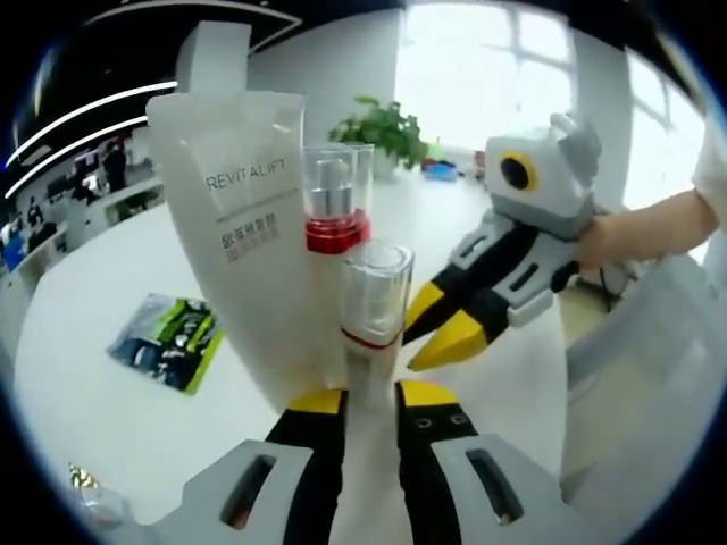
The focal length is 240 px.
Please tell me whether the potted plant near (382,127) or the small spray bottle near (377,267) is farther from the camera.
potted plant
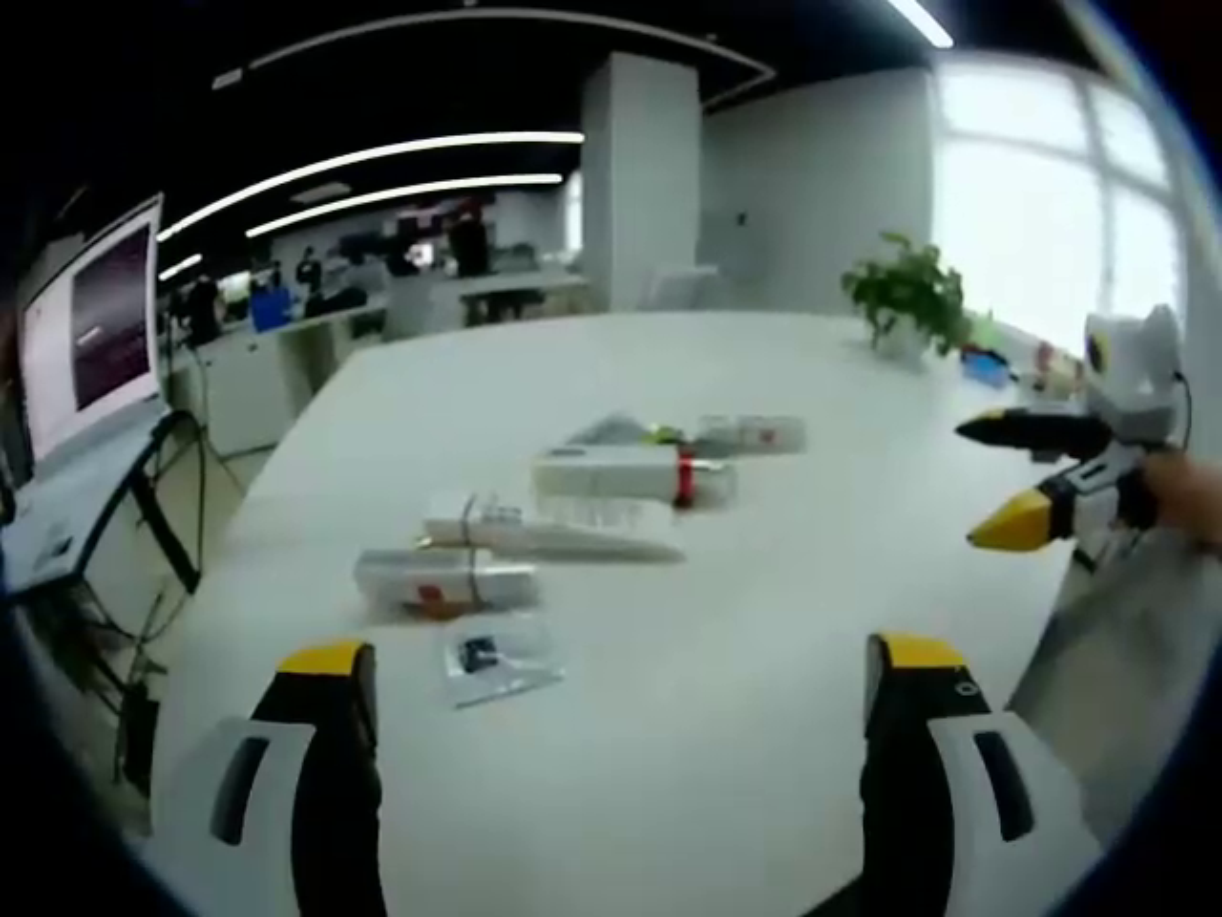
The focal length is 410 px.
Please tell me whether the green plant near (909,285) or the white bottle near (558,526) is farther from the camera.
green plant
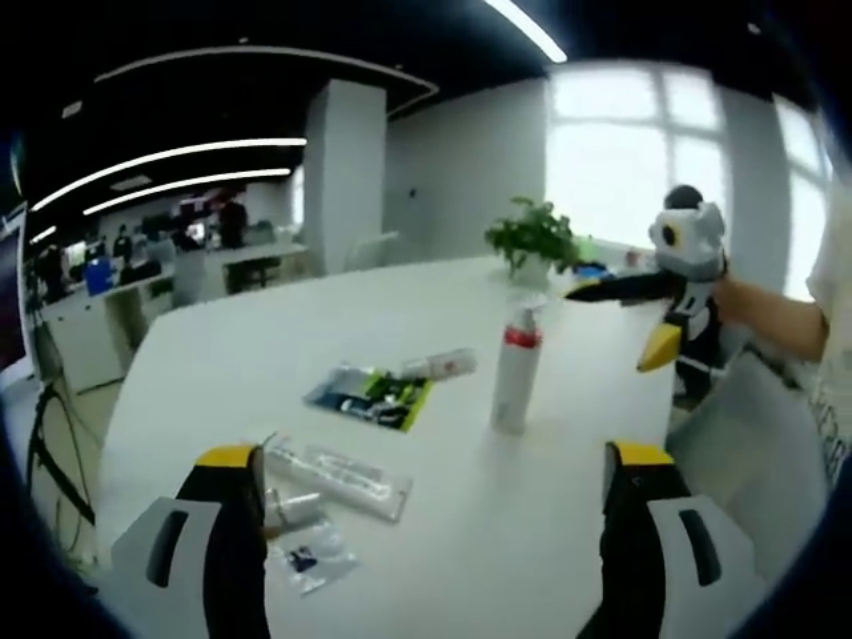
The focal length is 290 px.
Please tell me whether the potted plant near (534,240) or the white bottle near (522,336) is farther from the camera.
potted plant
